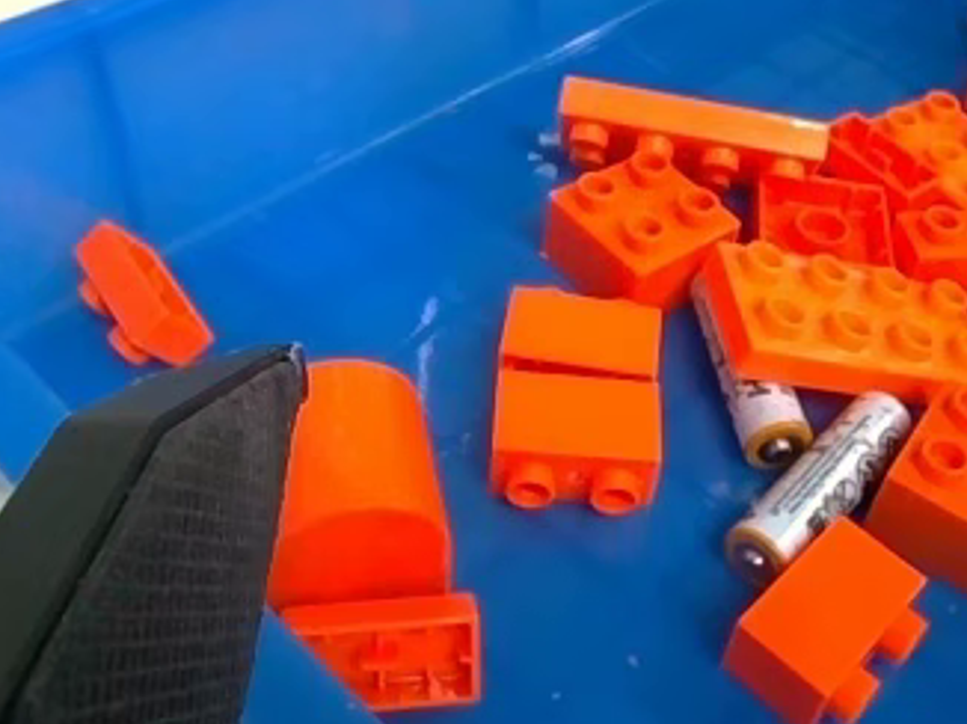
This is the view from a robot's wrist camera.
To grasp the orange brick located at (808, 645), the gripper must open about 0.02 m.
In real life, the orange brick located at (808, 645) is about 0.03 m long.
The orange brick located at (808, 645) sits 0.19 m from the camera.
